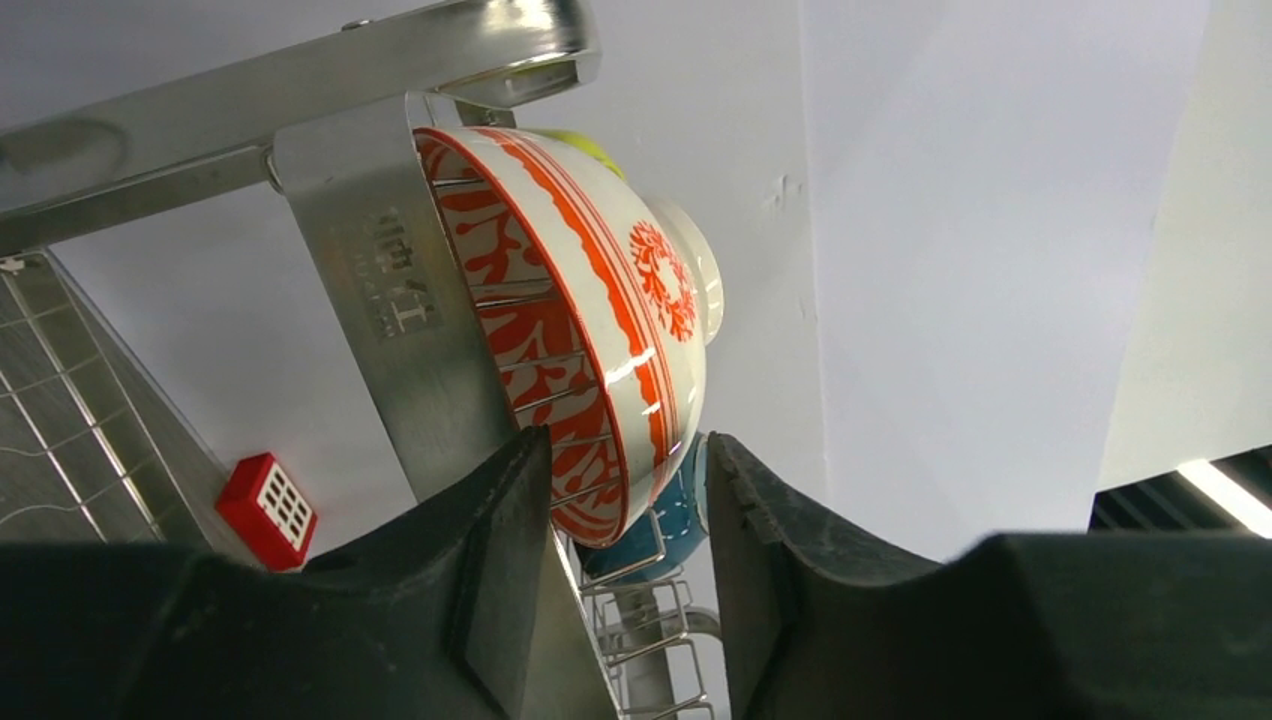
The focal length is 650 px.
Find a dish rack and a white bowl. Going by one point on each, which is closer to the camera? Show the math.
Dish rack: at (113, 498), depth ≈ 41.1 cm
White bowl: at (590, 263), depth ≈ 12.2 cm
Comparison: 12.2 < 41.1
Closer: white bowl
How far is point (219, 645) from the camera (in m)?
0.034
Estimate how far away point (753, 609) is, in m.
0.078
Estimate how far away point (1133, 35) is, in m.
0.530
